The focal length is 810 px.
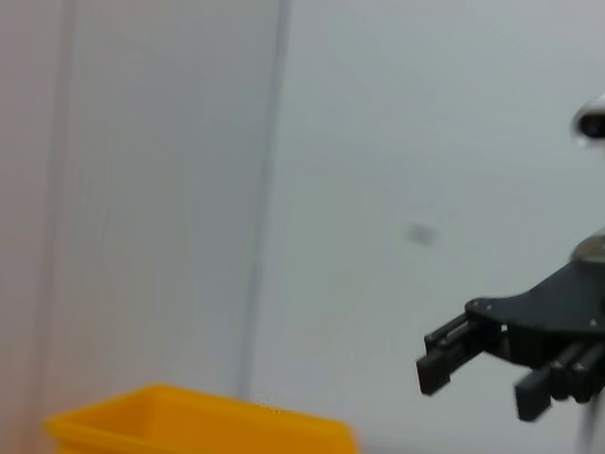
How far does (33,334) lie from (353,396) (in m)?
0.47

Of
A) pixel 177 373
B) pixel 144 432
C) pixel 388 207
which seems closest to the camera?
pixel 144 432

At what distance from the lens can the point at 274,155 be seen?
39.40 inches

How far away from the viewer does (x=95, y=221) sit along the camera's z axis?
2.189 feet

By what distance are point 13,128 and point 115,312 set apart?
0.21 m

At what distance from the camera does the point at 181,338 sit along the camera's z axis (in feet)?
2.76

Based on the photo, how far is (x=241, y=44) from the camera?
886 millimetres

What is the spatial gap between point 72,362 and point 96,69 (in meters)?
0.24

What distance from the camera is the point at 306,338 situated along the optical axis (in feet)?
3.26

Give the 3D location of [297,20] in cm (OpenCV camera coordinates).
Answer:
(-0.7, -24.8, 98.7)

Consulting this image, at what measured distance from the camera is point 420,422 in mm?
947

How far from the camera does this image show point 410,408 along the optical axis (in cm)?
95.1

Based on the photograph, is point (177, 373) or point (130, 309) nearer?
point (130, 309)

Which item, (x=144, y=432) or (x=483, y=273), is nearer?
(x=144, y=432)

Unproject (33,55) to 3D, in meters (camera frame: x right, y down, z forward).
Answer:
(-0.188, -0.120, 0.573)

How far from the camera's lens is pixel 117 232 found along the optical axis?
0.70 meters

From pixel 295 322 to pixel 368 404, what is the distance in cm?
13.2

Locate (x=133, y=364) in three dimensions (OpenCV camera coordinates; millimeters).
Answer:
(-158, 129, 755)

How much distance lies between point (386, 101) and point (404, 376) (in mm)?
322

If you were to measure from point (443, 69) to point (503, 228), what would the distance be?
19.1 centimetres

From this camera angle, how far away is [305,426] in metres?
0.64

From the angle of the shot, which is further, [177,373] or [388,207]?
[388,207]

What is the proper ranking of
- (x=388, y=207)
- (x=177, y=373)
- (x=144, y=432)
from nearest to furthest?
(x=144, y=432) < (x=177, y=373) < (x=388, y=207)
